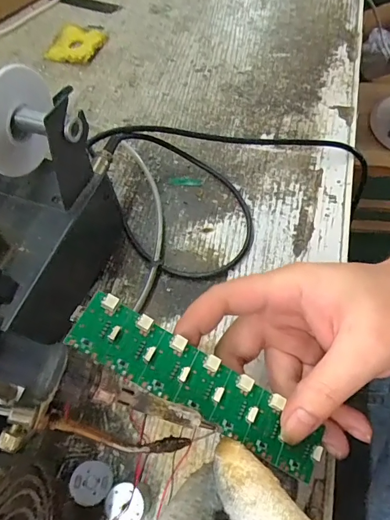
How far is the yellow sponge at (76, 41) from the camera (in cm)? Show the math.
Edges: (44, 57), (107, 35)
True size ≈ 7.6 cm
Size in pixels = sqrt((107 - 44)^2 + (57 - 35)^2) = 67 px
Focal length ≈ 420 px
Distance = focal length * true size / size in pixels = 420 * 7.6 / 67 = 47.6 cm
